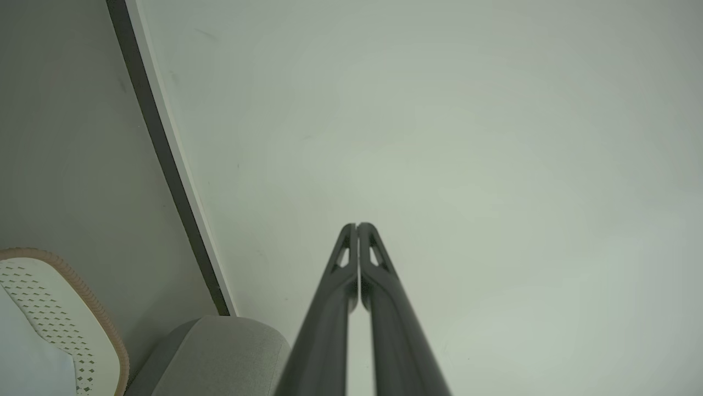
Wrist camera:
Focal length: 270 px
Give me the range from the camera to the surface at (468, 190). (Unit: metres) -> 0.681 m
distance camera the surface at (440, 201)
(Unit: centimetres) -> 70.0 cm
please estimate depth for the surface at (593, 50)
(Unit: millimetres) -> 505 mm
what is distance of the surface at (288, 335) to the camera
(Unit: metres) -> 1.015 m
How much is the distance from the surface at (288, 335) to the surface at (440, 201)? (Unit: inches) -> 29.9 in
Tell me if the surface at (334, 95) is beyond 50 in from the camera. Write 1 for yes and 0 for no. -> 0
